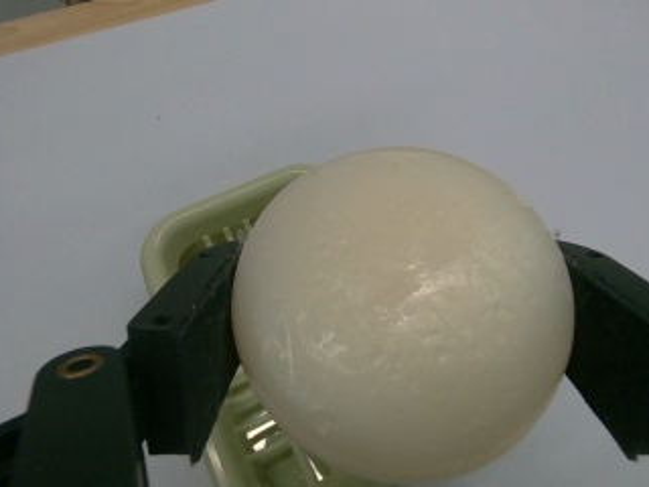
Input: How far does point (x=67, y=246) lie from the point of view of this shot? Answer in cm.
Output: 20.7 centimetres
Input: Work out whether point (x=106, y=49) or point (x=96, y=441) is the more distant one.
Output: point (x=106, y=49)
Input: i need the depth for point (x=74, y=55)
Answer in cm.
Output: 26.9 centimetres
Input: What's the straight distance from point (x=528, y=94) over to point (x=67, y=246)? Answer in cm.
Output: 25.1 centimetres
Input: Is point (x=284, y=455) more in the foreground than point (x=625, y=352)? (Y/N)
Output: N
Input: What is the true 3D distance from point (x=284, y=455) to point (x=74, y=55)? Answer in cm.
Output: 25.9 centimetres
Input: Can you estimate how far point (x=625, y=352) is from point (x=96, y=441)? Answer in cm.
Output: 7.9 centimetres
